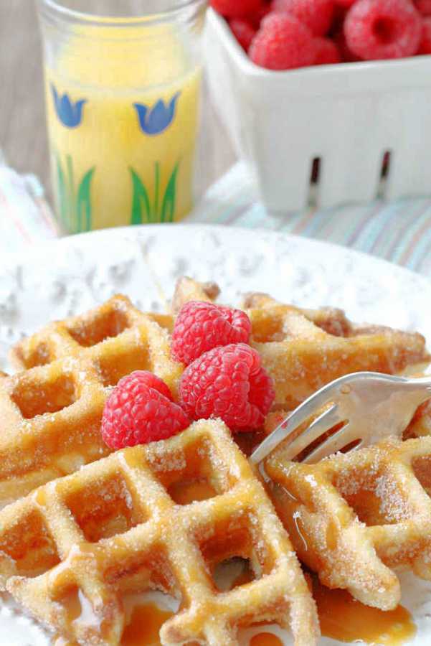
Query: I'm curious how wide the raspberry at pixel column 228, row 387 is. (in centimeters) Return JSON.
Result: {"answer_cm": 1.9}
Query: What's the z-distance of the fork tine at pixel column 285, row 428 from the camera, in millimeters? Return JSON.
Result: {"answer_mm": 329}
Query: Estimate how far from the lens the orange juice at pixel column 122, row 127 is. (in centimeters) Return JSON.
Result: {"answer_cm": 43.8}
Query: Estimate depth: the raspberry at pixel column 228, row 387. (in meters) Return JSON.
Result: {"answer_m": 0.327}
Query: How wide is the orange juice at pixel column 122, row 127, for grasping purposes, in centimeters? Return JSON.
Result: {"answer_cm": 4.9}
